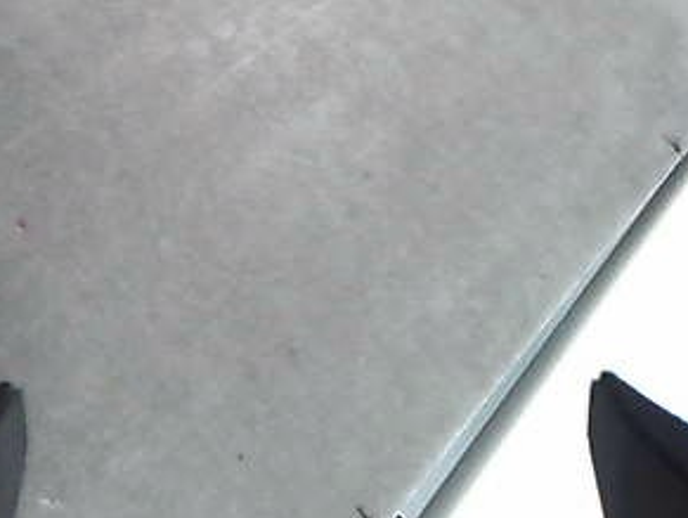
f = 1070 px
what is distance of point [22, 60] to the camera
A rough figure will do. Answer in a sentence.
It's 34 cm away.
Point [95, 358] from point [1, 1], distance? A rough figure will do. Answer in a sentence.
I get 12 cm.
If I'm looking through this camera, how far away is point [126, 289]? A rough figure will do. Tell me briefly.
Around 33 cm.
